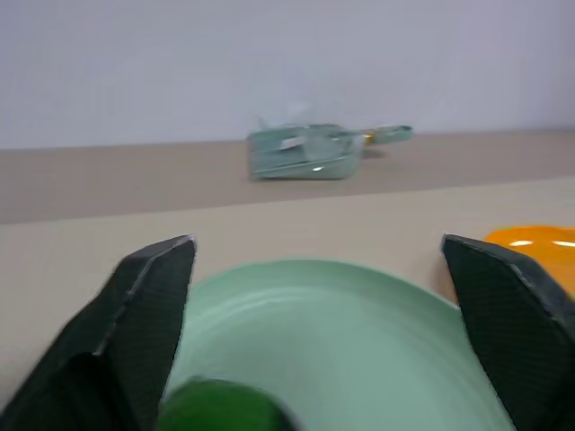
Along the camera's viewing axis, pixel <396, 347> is 0.185 m out.
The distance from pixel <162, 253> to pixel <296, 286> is 0.147 m.
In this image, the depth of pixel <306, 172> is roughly 0.384 m.
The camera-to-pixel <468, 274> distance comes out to 0.086 m.
